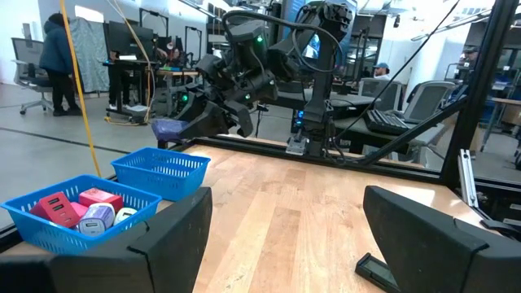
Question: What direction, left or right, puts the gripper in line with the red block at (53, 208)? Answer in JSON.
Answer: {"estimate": "left"}

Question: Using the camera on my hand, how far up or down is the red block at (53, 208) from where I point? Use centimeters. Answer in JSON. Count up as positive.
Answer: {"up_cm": -11.7}

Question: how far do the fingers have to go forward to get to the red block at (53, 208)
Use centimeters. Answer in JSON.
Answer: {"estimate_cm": 17.1}

